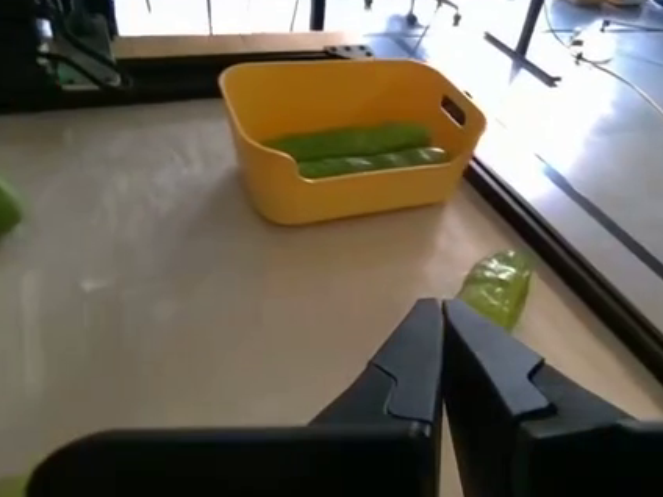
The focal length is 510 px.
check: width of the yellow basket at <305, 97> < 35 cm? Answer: Yep
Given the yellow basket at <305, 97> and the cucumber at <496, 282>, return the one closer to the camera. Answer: cucumber
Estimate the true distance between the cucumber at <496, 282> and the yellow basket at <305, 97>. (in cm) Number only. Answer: 25.9
